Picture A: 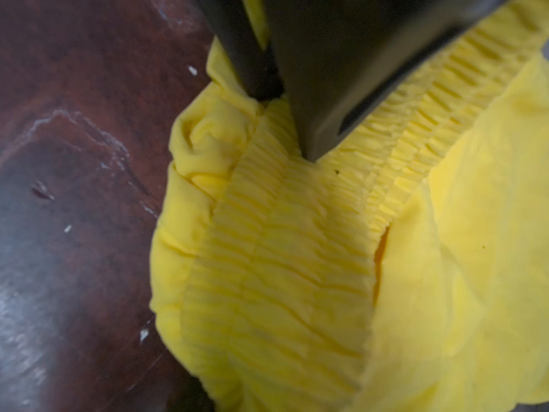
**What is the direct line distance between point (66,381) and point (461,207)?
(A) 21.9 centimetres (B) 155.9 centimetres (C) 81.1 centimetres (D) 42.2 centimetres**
(A) 21.9 centimetres

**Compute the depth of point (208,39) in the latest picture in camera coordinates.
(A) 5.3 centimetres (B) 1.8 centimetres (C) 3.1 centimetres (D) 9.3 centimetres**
(D) 9.3 centimetres

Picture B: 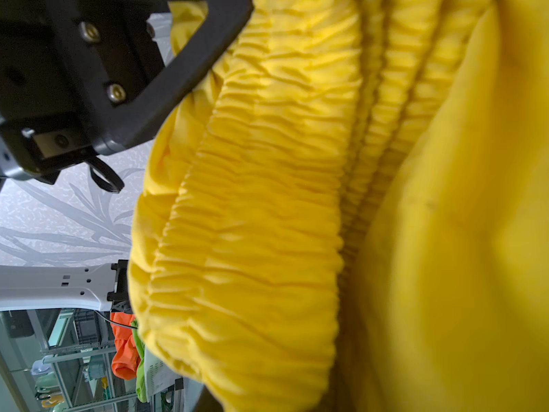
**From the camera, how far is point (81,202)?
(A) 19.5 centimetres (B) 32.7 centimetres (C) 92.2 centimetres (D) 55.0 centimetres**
(D) 55.0 centimetres

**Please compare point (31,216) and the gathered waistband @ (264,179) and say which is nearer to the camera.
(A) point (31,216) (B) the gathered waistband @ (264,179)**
(B) the gathered waistband @ (264,179)

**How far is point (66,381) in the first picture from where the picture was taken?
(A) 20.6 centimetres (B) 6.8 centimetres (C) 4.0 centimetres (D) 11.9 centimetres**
(B) 6.8 centimetres

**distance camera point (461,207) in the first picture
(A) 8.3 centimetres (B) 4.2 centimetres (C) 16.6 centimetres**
(C) 16.6 centimetres

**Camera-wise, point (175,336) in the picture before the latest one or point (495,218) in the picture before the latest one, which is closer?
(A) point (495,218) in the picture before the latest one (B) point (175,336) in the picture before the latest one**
(B) point (175,336) in the picture before the latest one

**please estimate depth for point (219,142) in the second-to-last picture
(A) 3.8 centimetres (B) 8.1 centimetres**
(B) 8.1 centimetres

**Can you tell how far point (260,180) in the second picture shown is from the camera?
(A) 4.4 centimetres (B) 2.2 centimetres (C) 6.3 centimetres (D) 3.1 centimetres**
(C) 6.3 centimetres

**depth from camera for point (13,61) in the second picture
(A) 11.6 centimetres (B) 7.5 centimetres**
(B) 7.5 centimetres

